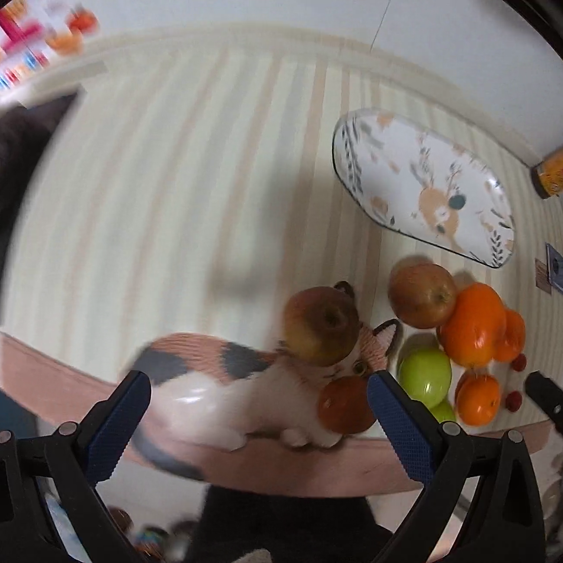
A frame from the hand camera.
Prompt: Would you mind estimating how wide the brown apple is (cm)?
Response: 5.9 centimetres.

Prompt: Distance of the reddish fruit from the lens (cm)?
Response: 18.7 centimetres.

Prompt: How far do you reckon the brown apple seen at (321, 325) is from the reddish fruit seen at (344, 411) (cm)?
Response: 7.5 centimetres.

